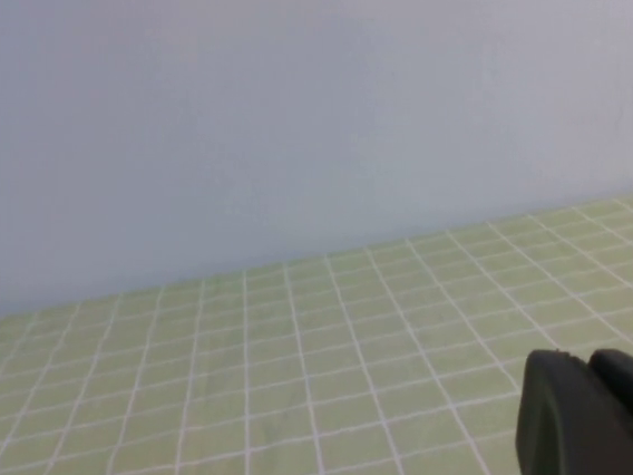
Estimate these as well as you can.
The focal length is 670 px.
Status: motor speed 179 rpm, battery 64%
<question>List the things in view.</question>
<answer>A plain pale wall, a tiled surface and dark gripper fingers.</answer>
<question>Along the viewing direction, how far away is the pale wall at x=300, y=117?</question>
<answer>27.9 inches</answer>
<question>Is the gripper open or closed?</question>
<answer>It looks closed.</answer>
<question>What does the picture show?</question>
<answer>A pale, plain wall rises behind a light greenish-beige tiled surface, with dark gripper fingers at the lower right.</answer>
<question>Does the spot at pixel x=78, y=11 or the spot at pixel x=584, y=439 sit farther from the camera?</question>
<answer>The spot at pixel x=78, y=11</answer>
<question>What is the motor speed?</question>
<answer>The motor speed is 179 rpm.</answer>
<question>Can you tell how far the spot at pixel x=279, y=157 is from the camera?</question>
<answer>28.4 inches</answer>
